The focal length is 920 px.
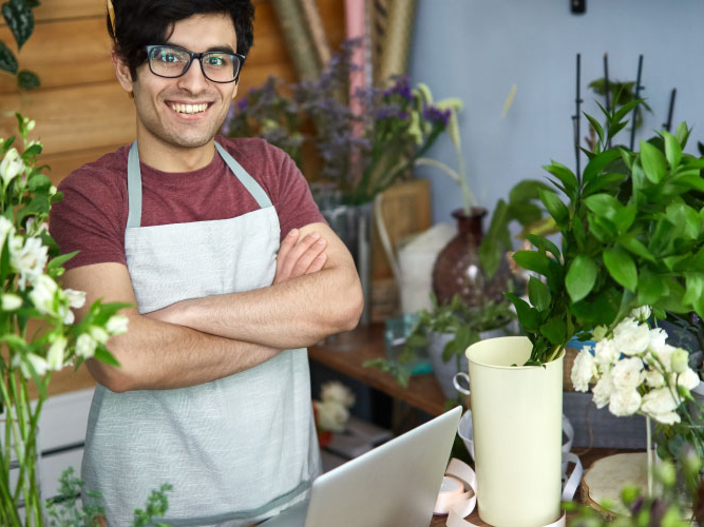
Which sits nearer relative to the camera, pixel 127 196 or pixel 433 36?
pixel 127 196

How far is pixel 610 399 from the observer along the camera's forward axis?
1.19 m

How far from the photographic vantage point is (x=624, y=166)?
1.70m

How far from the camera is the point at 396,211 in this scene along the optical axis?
2767mm

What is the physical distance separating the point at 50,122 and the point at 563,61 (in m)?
1.36

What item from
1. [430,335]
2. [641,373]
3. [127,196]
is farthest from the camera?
[430,335]

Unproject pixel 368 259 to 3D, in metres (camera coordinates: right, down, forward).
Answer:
(0.05, -0.01, 2.64)

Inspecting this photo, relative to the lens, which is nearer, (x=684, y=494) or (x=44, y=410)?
(x=684, y=494)

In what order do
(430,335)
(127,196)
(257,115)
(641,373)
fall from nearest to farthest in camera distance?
(641,373)
(127,196)
(430,335)
(257,115)

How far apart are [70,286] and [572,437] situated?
878 mm

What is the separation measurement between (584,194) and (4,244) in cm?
72

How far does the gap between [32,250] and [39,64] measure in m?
1.66

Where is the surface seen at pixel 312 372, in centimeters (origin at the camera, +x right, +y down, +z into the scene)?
(-13, 36, 302)

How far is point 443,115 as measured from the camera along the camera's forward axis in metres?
2.61

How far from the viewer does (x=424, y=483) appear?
4.20ft

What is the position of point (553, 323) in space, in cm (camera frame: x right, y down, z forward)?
(27, 8, 124)

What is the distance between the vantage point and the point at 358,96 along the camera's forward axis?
2.65 m

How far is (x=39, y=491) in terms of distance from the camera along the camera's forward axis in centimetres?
100

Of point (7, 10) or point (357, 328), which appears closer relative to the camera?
point (7, 10)

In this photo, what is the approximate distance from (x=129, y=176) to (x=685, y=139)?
919 millimetres

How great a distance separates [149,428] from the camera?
162cm

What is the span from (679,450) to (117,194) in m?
0.99

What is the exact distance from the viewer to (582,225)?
1.17m
